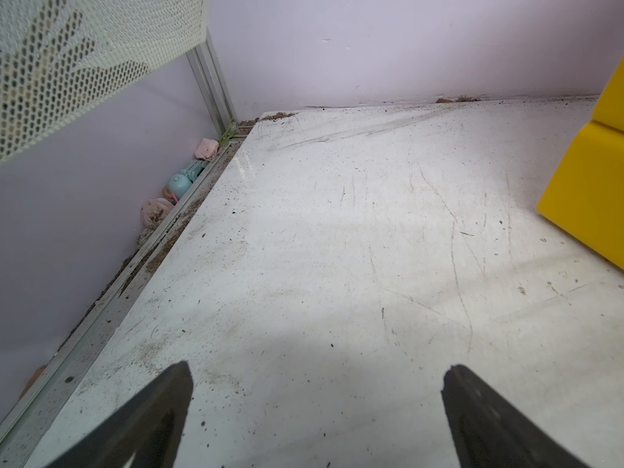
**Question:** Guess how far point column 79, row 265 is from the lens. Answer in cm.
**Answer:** 27.3 cm

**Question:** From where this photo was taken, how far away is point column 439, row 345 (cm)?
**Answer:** 16.4 cm

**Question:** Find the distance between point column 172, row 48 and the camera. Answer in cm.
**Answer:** 20.0 cm

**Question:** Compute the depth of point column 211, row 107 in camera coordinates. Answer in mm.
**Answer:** 442 mm

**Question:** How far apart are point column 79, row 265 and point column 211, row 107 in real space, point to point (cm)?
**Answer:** 29.1 cm

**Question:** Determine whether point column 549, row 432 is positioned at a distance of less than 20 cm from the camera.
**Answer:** Yes

